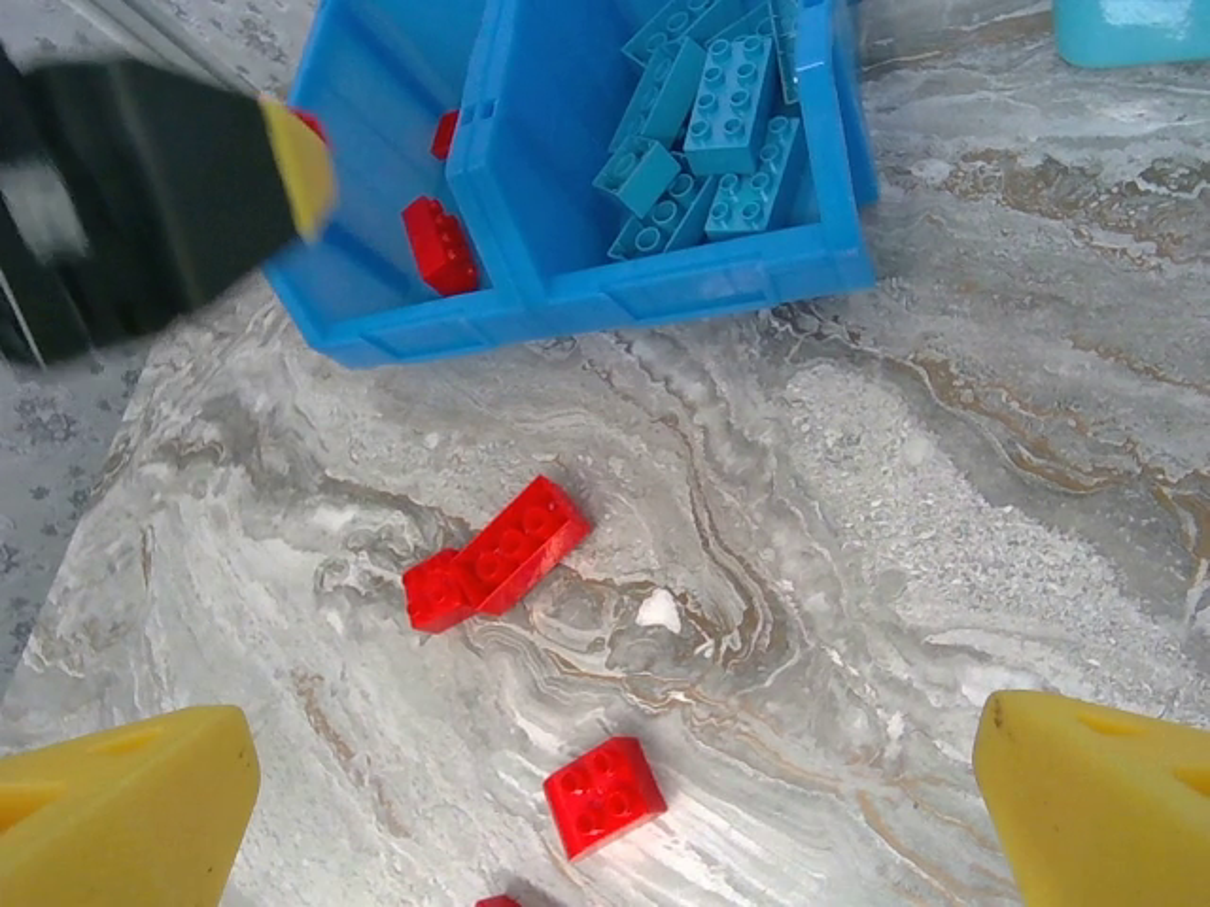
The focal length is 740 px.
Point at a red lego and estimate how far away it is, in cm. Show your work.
Location: (607, 792)
Endpoints: (555, 820), (650, 768)
Size in the image = sqrt((650 - 555)^2 + (820 - 768)^2) = 108 px
Physical size: about 4.4 cm
Depth = focal length * physical size / size in the image = 740 * 4.4 / 108 = 30.1 cm
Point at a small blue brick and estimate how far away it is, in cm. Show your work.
Location: (732, 102)
Endpoints: (716, 172), (749, 36)
Size in the image = sqrt((749 - 716)^2 + (172 - 36)^2) = 140 px
Physical size: about 6.8 cm
Depth = focal length * physical size / size in the image = 740 * 6.8 / 140 = 35.9 cm
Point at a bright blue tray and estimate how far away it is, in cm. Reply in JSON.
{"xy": [539, 76], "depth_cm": 34.7}
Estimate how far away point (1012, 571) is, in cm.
26.4
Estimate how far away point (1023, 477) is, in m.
0.273
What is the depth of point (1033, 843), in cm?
8.3
